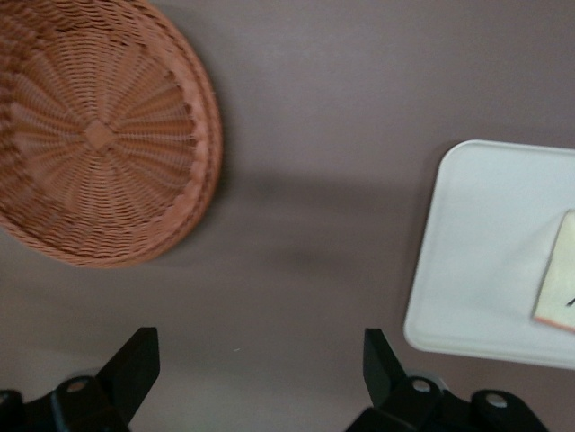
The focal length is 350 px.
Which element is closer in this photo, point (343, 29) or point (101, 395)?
point (101, 395)

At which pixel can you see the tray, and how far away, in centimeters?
(476, 243), 41.1 centimeters

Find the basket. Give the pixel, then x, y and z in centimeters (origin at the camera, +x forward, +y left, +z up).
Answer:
(100, 136), at (39.6, 21.7, 9.6)

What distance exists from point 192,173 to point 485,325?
1.334ft

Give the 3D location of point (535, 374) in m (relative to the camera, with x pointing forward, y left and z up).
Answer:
(0.459, -0.326, -0.204)

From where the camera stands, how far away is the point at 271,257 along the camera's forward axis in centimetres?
43.8

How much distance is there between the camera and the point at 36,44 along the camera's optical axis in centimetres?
37.1

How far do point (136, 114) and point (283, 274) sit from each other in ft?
0.83

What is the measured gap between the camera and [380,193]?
40.5 cm

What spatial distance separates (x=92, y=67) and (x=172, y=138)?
0.11 meters

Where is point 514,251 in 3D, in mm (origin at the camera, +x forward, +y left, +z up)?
(411, -267, -37)

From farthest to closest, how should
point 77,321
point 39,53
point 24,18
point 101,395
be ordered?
1. point 77,321
2. point 39,53
3. point 24,18
4. point 101,395

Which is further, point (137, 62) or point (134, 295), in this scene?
point (134, 295)

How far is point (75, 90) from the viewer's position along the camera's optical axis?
385 mm

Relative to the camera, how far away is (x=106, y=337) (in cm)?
49.3

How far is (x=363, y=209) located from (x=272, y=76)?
180 millimetres

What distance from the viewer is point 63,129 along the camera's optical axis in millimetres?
398

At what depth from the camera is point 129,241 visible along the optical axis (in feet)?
1.34

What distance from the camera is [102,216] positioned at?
1.386 feet
